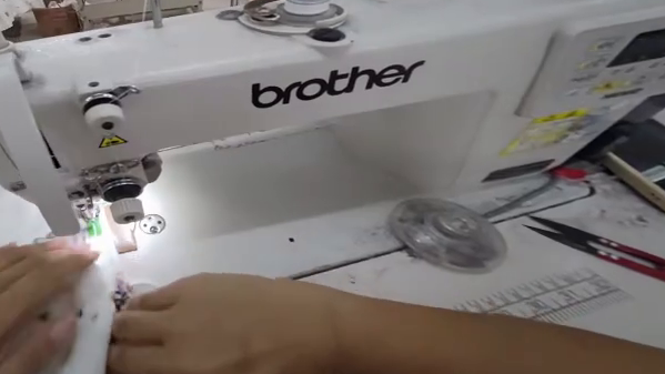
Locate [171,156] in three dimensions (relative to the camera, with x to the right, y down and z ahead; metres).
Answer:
(-0.148, -0.029, 0.346)

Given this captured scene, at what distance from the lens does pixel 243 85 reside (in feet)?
0.513

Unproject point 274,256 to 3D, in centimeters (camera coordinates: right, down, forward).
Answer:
(-4.3, 7.1, 31.4)

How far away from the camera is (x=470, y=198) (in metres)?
0.405

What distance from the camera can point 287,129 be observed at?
41.8 cm

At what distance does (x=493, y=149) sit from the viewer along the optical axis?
34.9cm

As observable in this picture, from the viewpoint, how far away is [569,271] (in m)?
0.379

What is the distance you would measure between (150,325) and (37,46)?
0.206 m

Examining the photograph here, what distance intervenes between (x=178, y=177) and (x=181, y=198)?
1.13 inches

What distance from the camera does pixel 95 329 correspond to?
0.209 metres

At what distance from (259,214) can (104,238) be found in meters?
0.137

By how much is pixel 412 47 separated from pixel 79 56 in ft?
0.531

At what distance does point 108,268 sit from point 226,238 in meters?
0.102

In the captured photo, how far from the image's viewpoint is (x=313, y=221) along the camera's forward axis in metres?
0.349

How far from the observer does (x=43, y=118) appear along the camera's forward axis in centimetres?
11.4

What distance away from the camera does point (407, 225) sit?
14.03 inches

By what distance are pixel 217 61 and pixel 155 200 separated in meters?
0.219

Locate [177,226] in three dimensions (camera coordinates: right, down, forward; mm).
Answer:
(-122, 54, 306)
